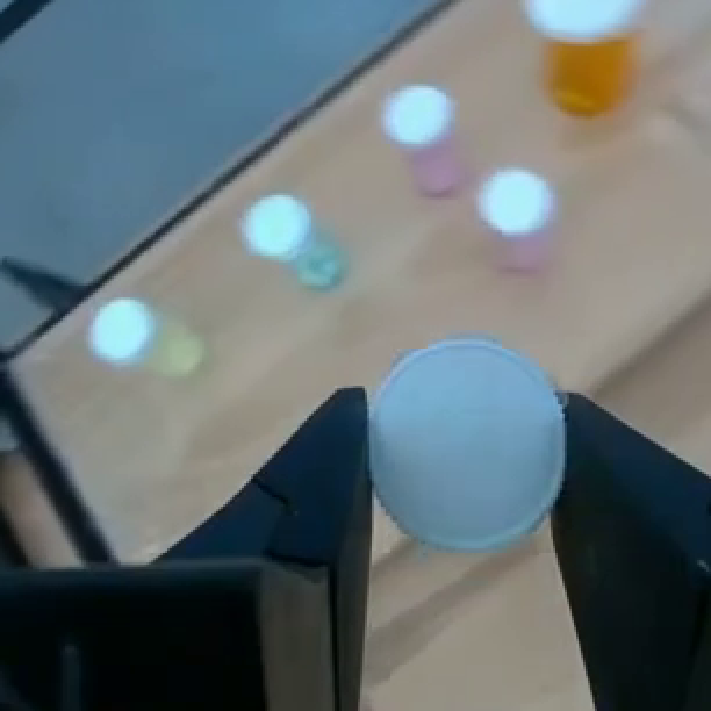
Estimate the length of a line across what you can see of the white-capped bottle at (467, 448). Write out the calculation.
Physical size ≈ 2.8 cm
Opposite edges: (467, 338), (467, 551)
Apparent size = 551 − 338 = 213 px
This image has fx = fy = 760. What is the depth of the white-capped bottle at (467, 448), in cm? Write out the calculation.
Depth = focal length × physical size / apparent size = 760 × 2.8 / 213 = 10.0 cm
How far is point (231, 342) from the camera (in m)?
0.368
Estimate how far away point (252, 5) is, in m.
1.499
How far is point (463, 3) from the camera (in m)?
0.390
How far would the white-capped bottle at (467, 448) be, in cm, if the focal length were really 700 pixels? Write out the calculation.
Depth = focal length × physical size / apparent size = 700 × 2.8 / 213 = 9.2 cm
